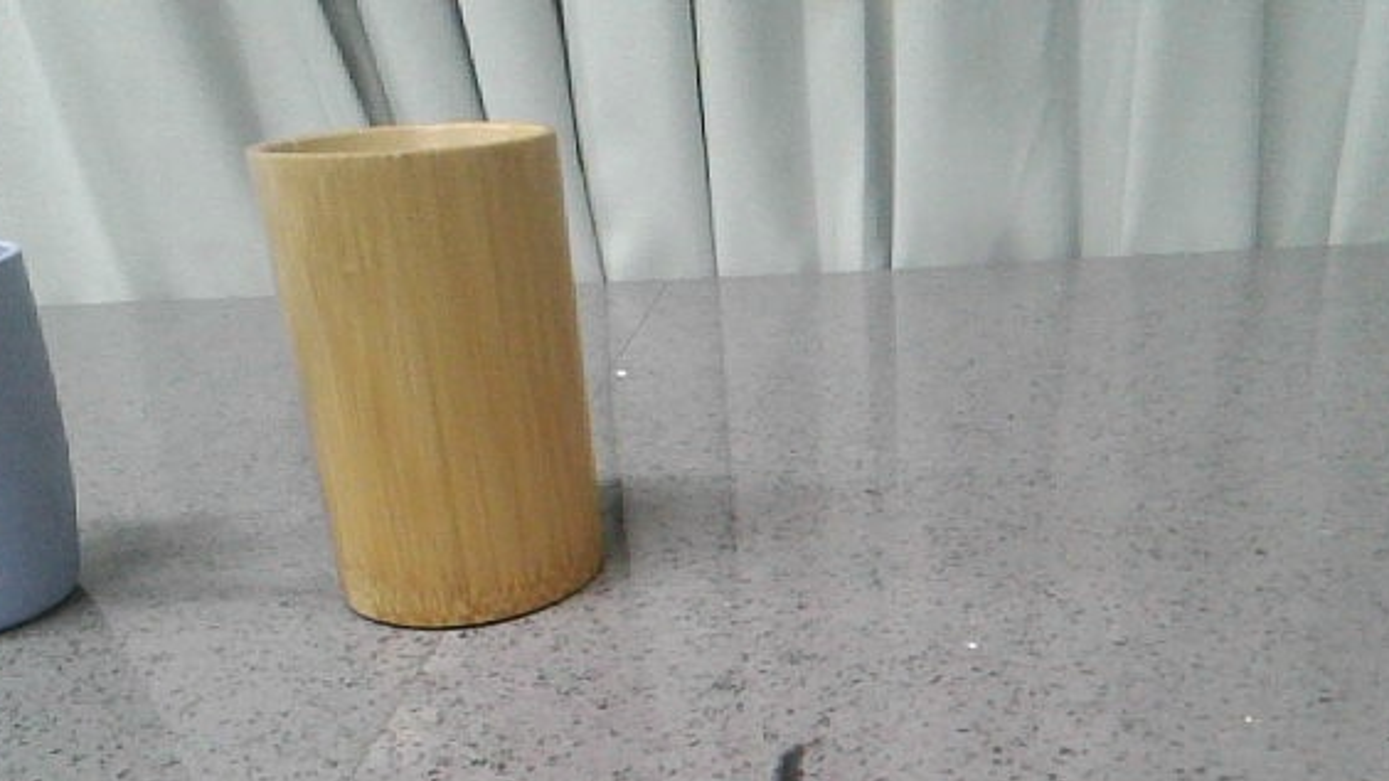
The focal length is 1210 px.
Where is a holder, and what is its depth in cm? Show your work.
Pixel: (434, 370)
Endpoints: (301, 393), (584, 354)
Span in the image = √((584 - 301)² + (393 - 354)²) = 286 px
True span ≈ 7.8 cm
Depth = focal length · true span / span in the image = 1210 · 7.8 / 286 = 33.0 cm
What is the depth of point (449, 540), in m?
0.337
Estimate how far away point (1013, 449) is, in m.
0.453
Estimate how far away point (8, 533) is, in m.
0.356
